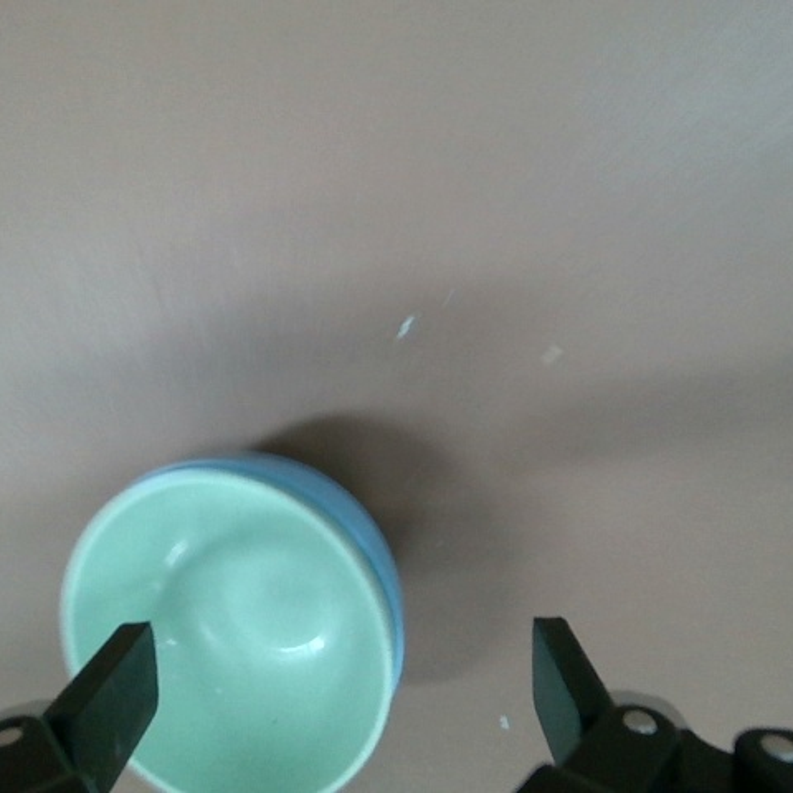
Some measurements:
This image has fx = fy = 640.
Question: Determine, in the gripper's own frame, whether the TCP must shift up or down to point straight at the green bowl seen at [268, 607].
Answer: Down.

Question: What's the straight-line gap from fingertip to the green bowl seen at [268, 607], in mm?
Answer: 133 mm.

